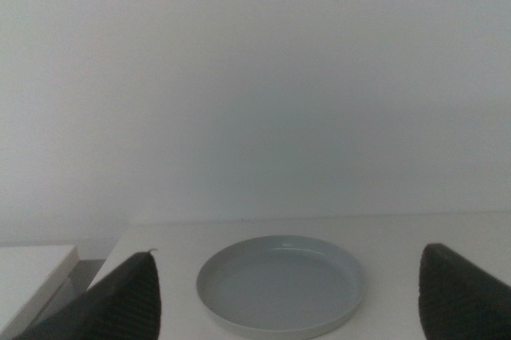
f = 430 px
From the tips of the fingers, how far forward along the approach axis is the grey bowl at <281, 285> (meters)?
0.299 meters.
